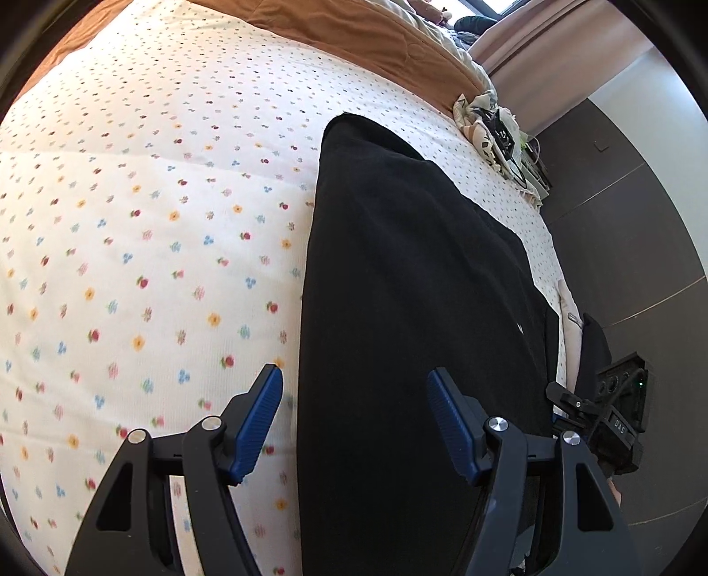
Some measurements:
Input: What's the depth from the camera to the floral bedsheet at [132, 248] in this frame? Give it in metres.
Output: 0.124 m.
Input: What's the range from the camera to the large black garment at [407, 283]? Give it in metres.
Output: 0.167 m.
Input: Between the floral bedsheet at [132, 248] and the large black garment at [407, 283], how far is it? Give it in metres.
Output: 0.176 m.
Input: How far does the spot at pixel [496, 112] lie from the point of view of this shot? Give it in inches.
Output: 20.4 in.
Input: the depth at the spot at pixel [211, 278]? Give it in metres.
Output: 0.147 m.
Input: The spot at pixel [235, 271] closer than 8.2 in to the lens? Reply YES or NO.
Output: YES.
